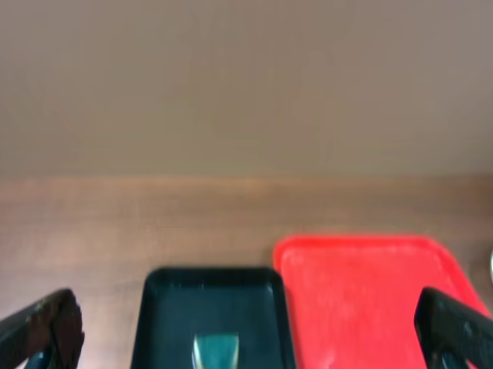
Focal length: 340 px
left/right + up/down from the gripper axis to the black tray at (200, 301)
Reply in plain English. It's 6.6 centimeters left and 27.5 centimeters down in the gripper's frame.
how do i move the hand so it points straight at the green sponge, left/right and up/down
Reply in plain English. You'd go 4.0 centimeters left and 27.1 centimeters down.
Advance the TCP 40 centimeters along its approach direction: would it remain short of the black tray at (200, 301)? no
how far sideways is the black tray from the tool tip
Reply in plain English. For the black tray: 6.6 centimeters left.
